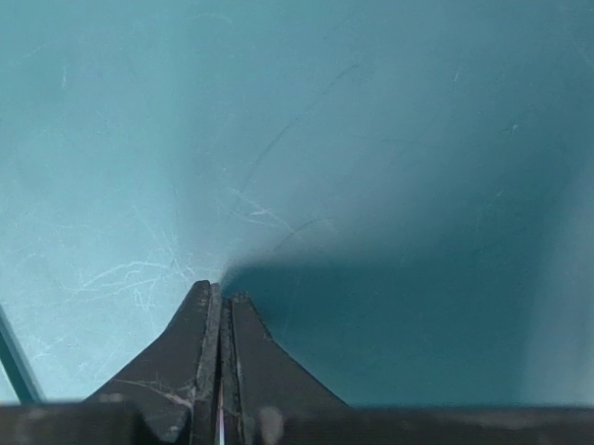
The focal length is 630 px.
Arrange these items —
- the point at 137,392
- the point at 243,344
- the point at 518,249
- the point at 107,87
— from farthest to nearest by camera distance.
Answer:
the point at 107,87 → the point at 518,249 → the point at 243,344 → the point at 137,392

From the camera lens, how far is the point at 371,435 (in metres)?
0.034

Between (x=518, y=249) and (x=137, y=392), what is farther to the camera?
(x=518, y=249)

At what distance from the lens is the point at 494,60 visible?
5.28 inches

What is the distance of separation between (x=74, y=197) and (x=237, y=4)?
66 mm

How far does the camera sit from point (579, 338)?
0.134 metres

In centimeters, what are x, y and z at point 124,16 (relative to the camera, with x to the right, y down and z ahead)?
(-4.4, -5.2, 15.6)

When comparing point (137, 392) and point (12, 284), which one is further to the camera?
point (12, 284)

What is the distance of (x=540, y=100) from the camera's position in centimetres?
13.3

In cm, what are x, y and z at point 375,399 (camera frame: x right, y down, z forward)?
(1.8, 4.1, 14.8)

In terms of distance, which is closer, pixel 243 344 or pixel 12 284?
pixel 243 344

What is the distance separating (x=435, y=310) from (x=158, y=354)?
69 millimetres

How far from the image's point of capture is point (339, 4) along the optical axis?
0.141 m

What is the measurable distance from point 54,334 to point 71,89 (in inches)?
2.68

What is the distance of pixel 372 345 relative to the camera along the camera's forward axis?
0.482 ft

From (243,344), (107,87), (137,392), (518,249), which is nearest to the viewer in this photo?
(137,392)

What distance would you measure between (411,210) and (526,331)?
3.5cm

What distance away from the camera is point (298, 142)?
14.7cm

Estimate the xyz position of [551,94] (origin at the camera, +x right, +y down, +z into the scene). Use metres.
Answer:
(0.051, -0.026, 0.132)

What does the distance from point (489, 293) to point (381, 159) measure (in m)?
0.037

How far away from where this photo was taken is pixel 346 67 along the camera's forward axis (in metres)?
0.143

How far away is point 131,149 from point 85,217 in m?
0.023

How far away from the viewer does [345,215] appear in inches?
5.75
